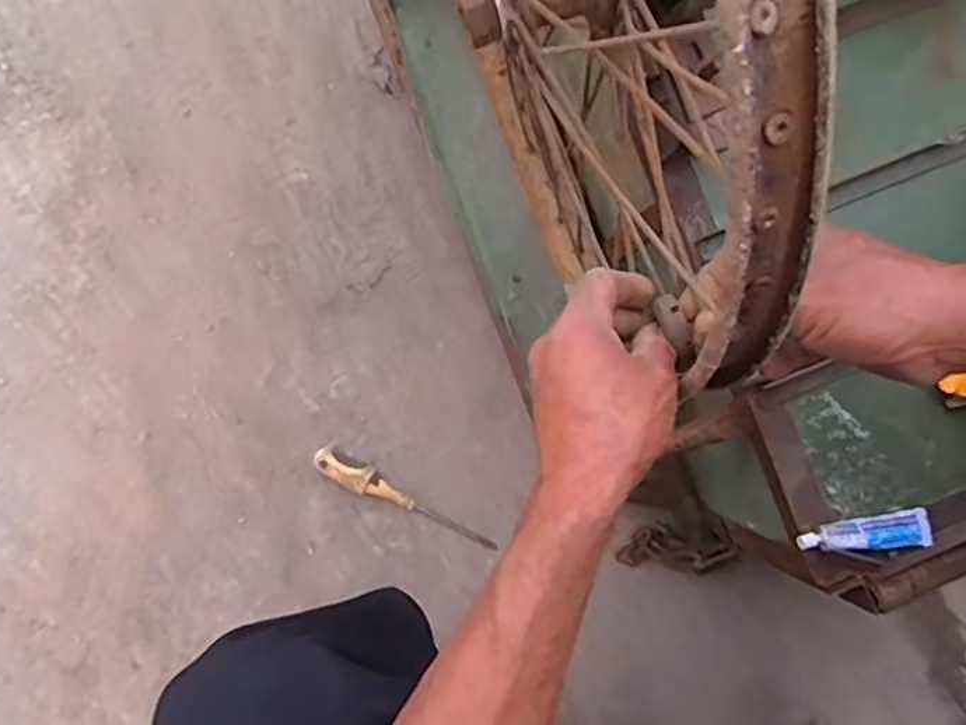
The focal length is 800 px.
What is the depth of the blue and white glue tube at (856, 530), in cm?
60.3
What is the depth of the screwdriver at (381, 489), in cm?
84.9
